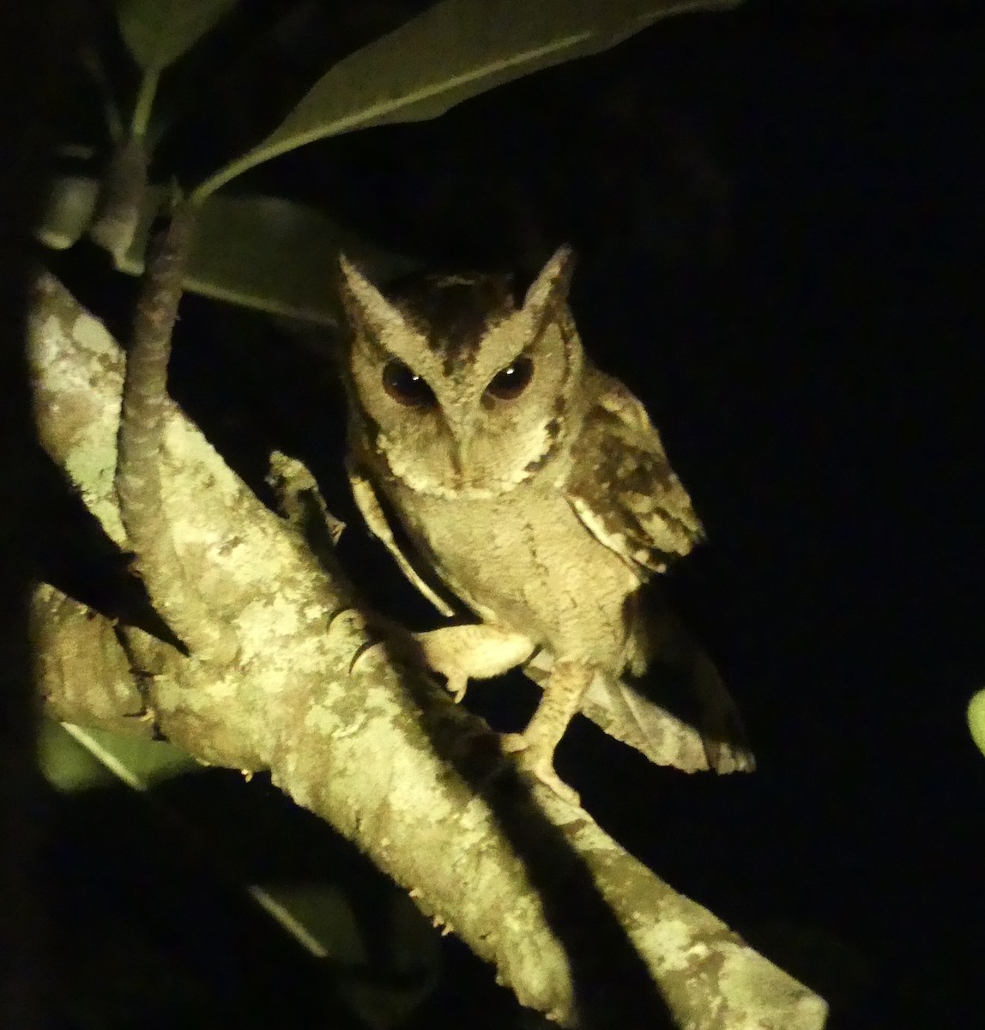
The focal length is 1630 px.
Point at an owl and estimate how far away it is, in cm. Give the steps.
Position in the image: (528, 506)
Opposite edges: (343, 259), (680, 766)
Span in the image = √((680 - 343)² + (766 - 259)²) = 609 px
Actual span ≈ 20.0 cm
Distance from the camera = focal length × actual span / span in the image = 1630 × 20.0 / 609 = 53.5 cm
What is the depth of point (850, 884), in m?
0.69
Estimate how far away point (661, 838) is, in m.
0.70
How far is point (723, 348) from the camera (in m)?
0.68
